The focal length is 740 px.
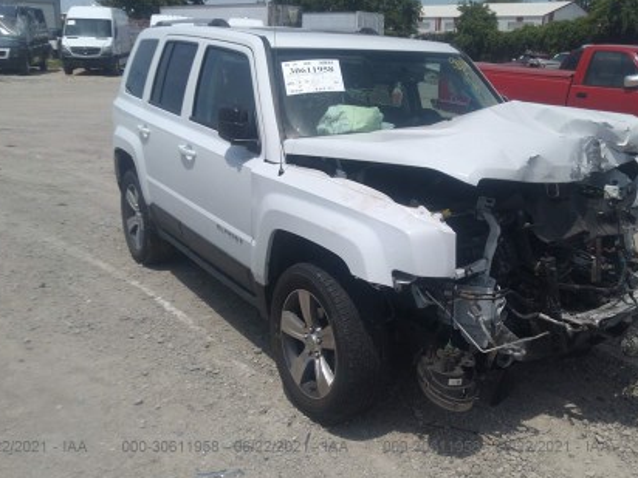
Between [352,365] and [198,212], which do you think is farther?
[198,212]

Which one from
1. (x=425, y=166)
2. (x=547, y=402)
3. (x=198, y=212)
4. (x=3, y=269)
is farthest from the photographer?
(x=3, y=269)

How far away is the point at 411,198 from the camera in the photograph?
3.82 meters

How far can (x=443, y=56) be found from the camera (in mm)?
5129

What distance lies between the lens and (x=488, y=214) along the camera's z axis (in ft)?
11.8

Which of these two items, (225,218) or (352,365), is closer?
(352,365)

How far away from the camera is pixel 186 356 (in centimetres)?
467

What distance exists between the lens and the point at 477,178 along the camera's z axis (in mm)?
3200

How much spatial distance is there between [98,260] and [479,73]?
3.62 metres

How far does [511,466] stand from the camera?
3454 millimetres

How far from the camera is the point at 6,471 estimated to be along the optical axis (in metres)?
3.53

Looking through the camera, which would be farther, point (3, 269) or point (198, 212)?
point (3, 269)

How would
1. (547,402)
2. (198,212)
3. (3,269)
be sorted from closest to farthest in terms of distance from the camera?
(547,402) < (198,212) < (3,269)

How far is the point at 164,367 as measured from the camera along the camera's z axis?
4.53 meters

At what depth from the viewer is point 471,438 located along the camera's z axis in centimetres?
370

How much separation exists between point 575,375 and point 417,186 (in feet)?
5.16

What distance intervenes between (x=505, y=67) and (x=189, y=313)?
9588 millimetres

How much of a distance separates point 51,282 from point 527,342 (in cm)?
405

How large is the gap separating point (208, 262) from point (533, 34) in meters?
39.8

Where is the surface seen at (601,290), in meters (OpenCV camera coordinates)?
(1.45, 0.26, 3.67)

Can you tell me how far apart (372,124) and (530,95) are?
8963 mm

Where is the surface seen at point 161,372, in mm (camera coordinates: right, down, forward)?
(-938, 799, 4472)

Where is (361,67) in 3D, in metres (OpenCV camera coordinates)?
(0.27, -1.06, 4.57)
